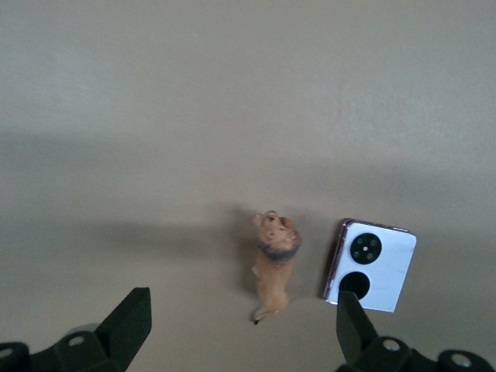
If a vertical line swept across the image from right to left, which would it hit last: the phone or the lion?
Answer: The lion
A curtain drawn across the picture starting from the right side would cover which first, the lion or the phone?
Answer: The phone
